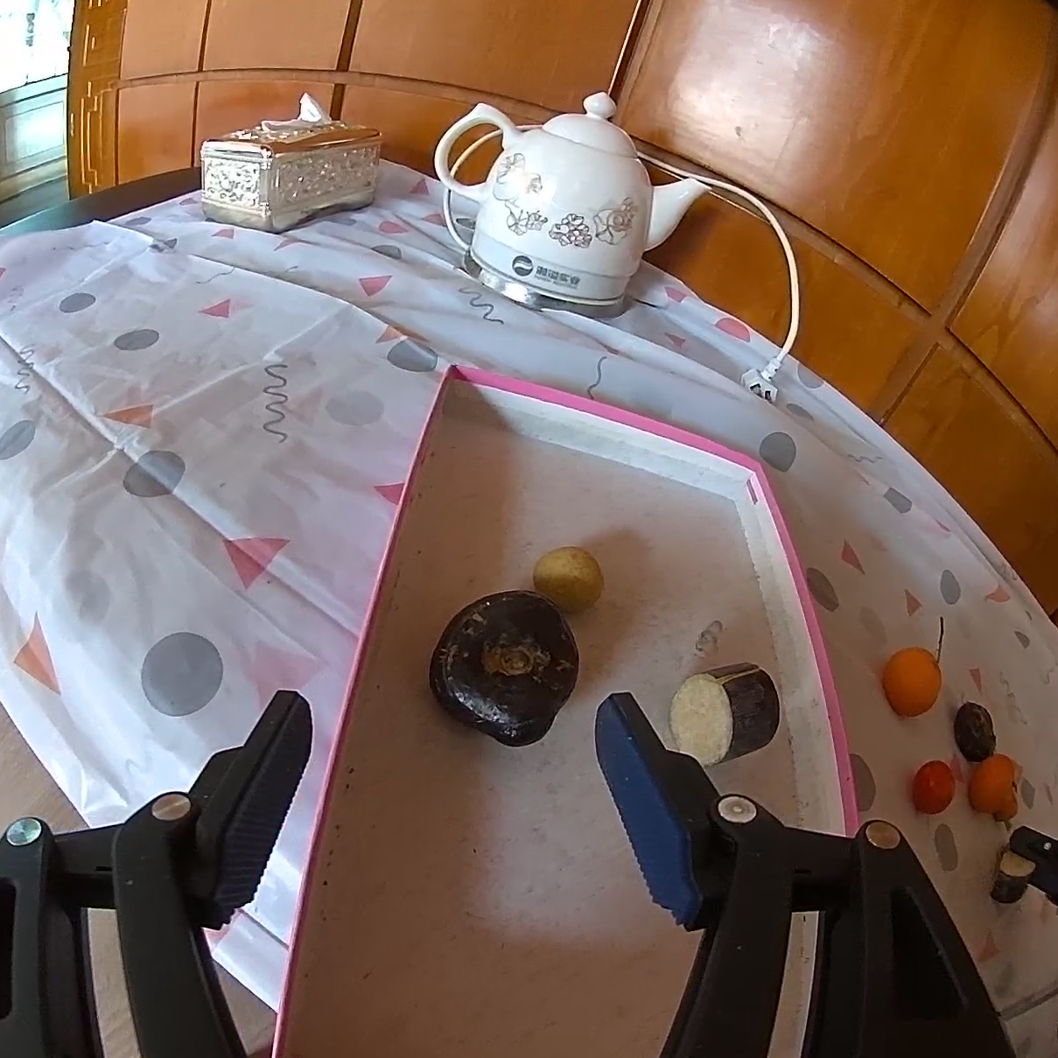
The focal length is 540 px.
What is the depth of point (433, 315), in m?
0.344
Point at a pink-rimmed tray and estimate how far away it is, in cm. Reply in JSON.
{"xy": [482, 933], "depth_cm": 13.1}
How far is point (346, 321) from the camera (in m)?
0.317
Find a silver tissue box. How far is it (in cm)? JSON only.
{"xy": [278, 174], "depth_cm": 38.5}
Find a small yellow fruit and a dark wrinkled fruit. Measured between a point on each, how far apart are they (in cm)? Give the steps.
Small yellow fruit: pixel (565, 573), depth ~ 19.8 cm
Dark wrinkled fruit: pixel (507, 656), depth ~ 16.5 cm
Difference in the image plane ~ 3.5 cm
Depth difference = 19.8 - 16.5 = 3.3 cm
Total distance = sqrt(difference in the image plane**2 + depth difference**2) = sqrt(3.5**2 + 3.3**2) = 4.8 cm
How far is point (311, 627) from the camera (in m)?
0.186
